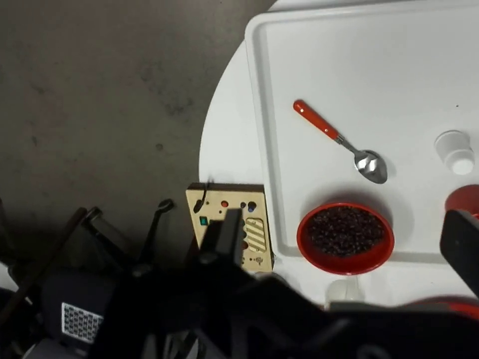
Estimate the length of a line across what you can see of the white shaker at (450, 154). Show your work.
Physical size: about 4.3 cm
Endpoints: (440, 158), (470, 148)
Size in pixels = sqrt((470 - 440)^2 + (158 - 148)^2) = 32 px
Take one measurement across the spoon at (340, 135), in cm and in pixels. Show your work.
Physical size: about 17.3 cm
Endpoints: (313, 109), (386, 180)
Size in pixels = sqrt((386 - 313)^2 + (180 - 109)^2) = 102 px
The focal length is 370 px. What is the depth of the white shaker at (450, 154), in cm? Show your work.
Depth = focal length * physical size / size in pixels = 370 * 4.3 / 32 = 49.7 cm
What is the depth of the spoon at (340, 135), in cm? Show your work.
Depth = focal length * physical size / size in pixels = 370 * 17.3 / 102 = 62.8 cm
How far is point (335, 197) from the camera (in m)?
0.685
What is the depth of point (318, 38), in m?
0.540
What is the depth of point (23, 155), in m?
1.939
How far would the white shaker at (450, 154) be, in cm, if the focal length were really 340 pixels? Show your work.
Depth = focal length * physical size / size in pixels = 340 * 4.3 / 32 = 45.7 cm
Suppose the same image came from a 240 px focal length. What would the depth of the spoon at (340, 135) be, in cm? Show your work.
Depth = focal length * physical size / size in pixels = 240 * 17.3 / 102 = 40.7 cm
